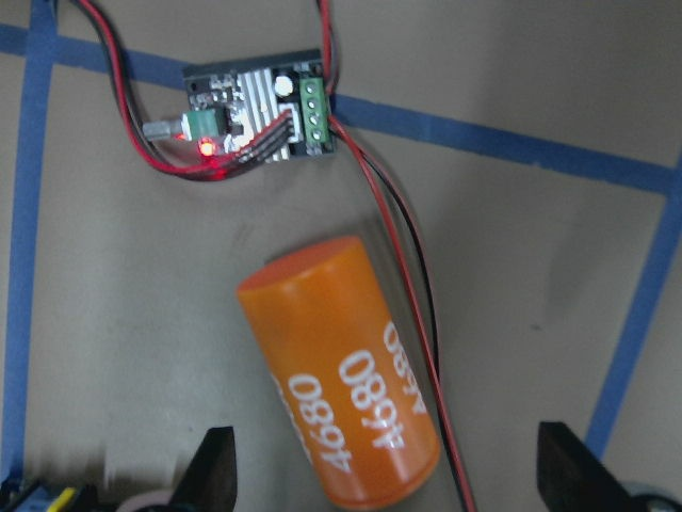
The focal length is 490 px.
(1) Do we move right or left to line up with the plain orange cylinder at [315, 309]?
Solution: left
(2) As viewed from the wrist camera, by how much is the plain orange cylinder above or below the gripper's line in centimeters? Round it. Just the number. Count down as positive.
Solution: -4
